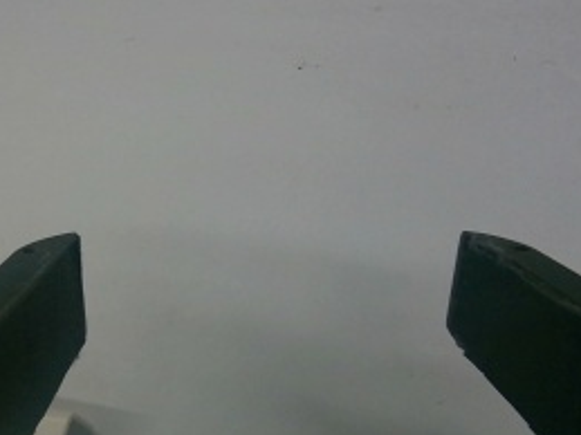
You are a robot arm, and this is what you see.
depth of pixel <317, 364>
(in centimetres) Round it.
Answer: About 14 cm
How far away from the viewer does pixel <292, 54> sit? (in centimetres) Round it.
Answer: About 23 cm
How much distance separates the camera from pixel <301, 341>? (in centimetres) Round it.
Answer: About 15 cm
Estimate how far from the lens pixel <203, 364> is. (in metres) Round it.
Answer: About 0.14 m
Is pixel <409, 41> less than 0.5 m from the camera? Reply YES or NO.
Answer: YES
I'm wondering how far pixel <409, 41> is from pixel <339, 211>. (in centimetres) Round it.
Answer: About 10 cm
